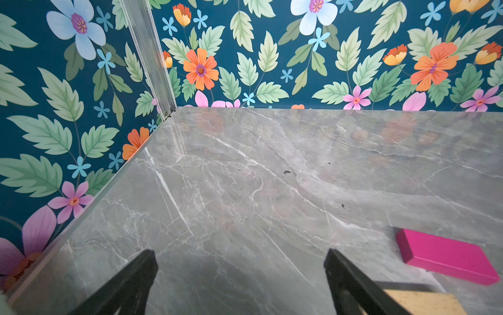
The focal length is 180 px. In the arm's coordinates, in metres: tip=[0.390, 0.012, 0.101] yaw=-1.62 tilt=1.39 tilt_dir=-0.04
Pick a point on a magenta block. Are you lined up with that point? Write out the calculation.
Magenta block: pixel (432, 251)
Where the gripper would land if lowered straight down: (249, 312)
Gap right in the image ≈ 0.171 m
Gap up in the image ≈ 0.036 m
Image right, in the arm's axes = (cos(yaw), sin(yaw)) = (cos(-1.62), sin(-1.62)) = (-0.049, -0.999)
Image up, in the arm's axes = (-sin(yaw), cos(yaw)) = (0.999, -0.049)
Move = gap right * image right + gap up * image up = 0.171 * (-0.049, -0.999) + 0.036 * (0.999, -0.049) = (0.028, -0.173) m
New position = tip + move = (0.390, 0.012) + (0.028, -0.173) = (0.418, -0.161) m
Distance to move = sqrt(0.028^2 + (-0.173)^2) = 0.175 m
Lined up (within 0.02 m)? 0.175 >= 0.02, so no
